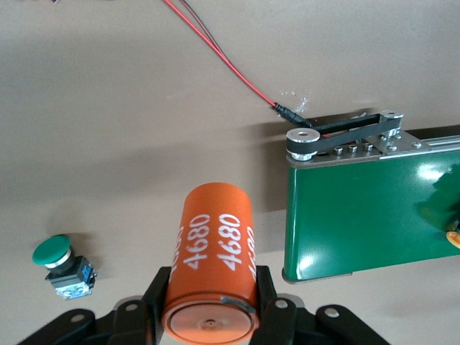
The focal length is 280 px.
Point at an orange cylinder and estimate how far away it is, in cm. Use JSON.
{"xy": [211, 296], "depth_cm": 11.3}
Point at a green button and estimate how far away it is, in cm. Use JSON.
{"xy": [54, 247], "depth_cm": 30.7}
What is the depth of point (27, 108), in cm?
24.9
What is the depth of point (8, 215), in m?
0.300
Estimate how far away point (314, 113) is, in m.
0.291
